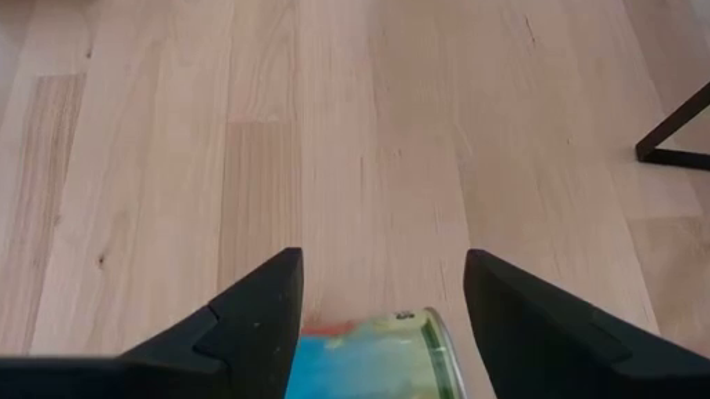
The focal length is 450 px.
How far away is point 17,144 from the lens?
0.881 ft

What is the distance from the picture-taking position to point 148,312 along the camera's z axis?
0.235 metres

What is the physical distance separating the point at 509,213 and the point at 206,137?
0.188 meters

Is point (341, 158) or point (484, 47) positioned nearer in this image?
point (341, 158)

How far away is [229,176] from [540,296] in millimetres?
218

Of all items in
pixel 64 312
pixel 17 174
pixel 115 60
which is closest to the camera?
pixel 64 312

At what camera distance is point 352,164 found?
0.273 metres

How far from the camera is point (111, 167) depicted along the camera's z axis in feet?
0.870

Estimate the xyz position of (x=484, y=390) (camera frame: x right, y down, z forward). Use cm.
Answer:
(6.5, 9.6, 22.9)

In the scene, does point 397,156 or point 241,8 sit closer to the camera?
point 397,156

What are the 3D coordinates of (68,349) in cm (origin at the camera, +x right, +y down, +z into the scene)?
(-14.7, 7.7, 22.6)

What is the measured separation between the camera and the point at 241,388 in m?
0.062

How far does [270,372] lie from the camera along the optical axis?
0.077 meters

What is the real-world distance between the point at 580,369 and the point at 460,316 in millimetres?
184

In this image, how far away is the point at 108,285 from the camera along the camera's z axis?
23.9 centimetres

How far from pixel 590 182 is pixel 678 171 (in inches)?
2.29

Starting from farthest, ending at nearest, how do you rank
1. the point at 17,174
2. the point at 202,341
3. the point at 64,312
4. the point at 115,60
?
the point at 115,60 → the point at 17,174 → the point at 64,312 → the point at 202,341

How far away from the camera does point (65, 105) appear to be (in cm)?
28.0

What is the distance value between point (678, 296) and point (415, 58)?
210mm

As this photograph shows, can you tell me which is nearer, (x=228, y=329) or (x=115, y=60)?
(x=228, y=329)

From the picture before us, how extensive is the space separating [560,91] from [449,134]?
0.084 meters

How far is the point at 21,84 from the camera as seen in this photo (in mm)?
284

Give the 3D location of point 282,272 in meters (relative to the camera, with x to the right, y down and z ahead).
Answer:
(-0.014, 0.014, 0.088)
